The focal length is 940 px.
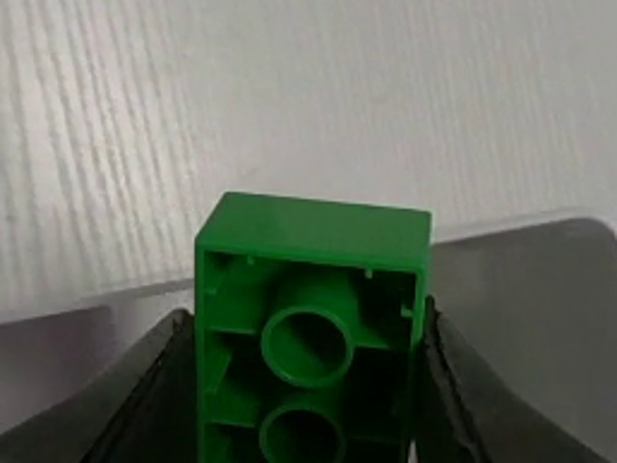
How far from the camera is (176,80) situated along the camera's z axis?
300 mm

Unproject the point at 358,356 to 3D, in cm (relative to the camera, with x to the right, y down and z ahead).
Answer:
(0.7, 1.8, 13.4)

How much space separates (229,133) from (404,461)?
18.8cm

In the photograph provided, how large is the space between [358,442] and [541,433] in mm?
45

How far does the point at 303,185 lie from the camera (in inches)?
12.30

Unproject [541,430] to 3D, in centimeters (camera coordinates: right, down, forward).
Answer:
(2.4, 2.1, 9.6)

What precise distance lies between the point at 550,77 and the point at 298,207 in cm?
23.0

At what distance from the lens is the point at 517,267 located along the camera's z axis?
203mm

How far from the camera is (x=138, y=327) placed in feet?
0.685

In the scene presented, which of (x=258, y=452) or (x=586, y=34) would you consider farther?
(x=586, y=34)

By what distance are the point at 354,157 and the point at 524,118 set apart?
0.227ft

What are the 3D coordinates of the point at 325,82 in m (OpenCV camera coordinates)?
(0.006, -0.050, 0.316)

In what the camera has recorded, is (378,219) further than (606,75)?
No

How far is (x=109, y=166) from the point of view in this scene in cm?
29.3

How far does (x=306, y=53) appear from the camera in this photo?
1.032 ft

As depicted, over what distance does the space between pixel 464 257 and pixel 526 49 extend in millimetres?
164

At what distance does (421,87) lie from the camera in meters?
0.327

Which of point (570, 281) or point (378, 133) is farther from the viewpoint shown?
point (378, 133)

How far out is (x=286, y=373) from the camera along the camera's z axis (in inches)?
4.92

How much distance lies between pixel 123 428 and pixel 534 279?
0.127 metres

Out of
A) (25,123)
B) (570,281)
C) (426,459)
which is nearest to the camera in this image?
(426,459)

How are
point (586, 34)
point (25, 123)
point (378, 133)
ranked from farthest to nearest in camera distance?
point (586, 34)
point (378, 133)
point (25, 123)

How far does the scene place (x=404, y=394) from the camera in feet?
0.428
